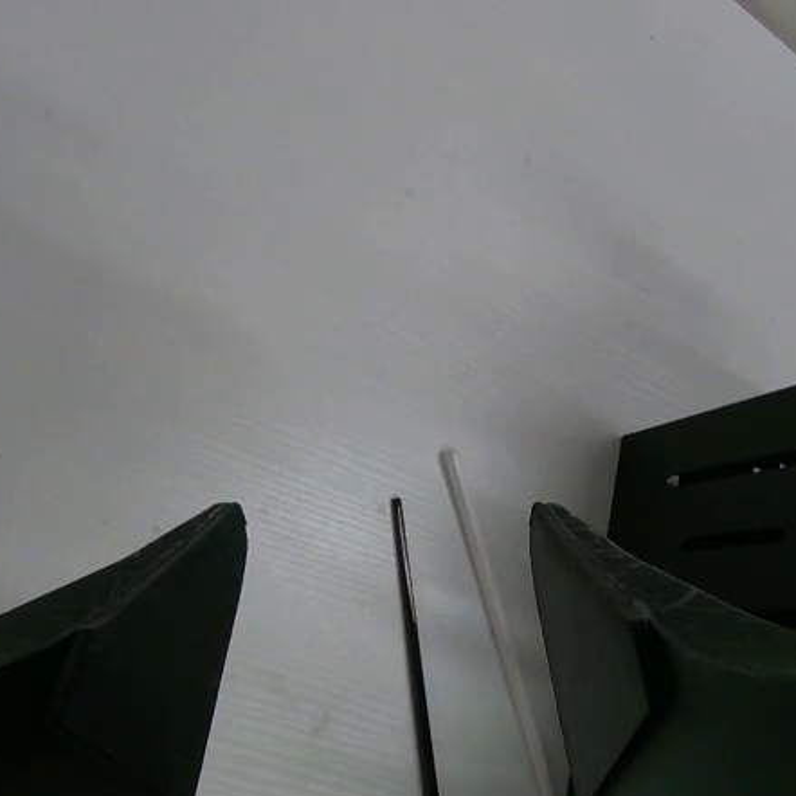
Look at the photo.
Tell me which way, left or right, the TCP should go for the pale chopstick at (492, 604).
Looks like right.
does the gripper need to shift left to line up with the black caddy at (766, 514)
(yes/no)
no
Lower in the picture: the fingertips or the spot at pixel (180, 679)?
The spot at pixel (180, 679) is lower in the picture.
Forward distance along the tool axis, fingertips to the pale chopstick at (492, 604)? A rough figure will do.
About 0.06 m along the axis.
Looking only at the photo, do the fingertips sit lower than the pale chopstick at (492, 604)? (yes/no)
No.
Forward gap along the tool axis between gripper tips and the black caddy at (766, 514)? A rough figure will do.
Around 0.07 m to go.
